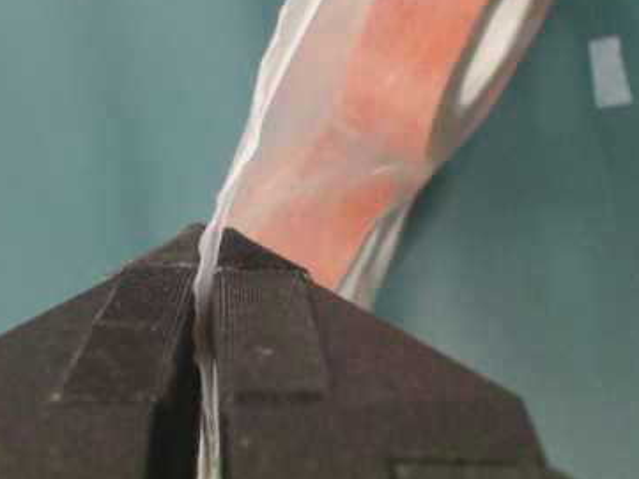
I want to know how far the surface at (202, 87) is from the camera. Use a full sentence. The surface at (202, 87) has a depth from the camera of 12.2 in.
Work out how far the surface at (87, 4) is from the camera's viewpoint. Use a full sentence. The distance between the lens and the surface at (87, 4) is 12.5 in.
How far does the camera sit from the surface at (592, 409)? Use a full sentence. From the lens, the surface at (592, 409) is about 11.0 in away.
